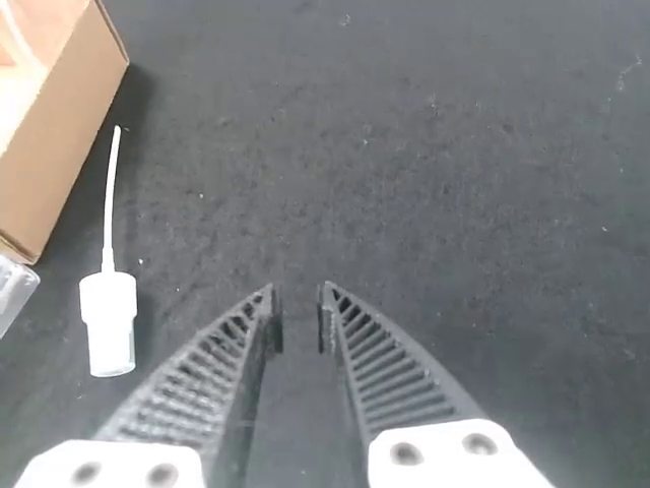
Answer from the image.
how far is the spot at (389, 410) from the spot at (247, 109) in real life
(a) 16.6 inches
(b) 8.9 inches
(b) 8.9 inches

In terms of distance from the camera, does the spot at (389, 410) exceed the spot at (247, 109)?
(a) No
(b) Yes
(a) No

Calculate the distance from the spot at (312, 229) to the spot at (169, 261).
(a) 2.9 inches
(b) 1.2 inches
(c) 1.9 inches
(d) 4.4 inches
(a) 2.9 inches

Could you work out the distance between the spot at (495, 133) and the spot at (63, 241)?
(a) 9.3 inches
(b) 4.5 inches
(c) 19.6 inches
(a) 9.3 inches

